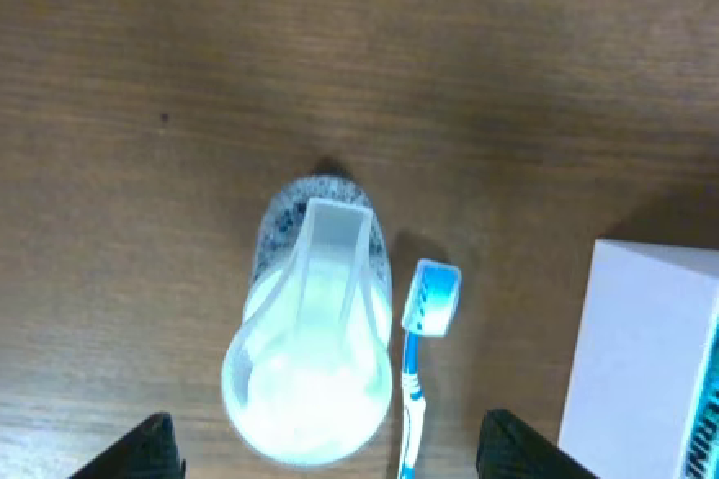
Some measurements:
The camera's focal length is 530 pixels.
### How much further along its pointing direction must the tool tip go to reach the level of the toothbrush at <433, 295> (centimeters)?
about 15.3 cm

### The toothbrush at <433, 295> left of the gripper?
no

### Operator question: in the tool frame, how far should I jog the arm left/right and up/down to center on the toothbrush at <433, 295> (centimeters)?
4.8 cm to the right, then 6.0 cm down

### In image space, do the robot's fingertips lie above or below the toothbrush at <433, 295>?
below

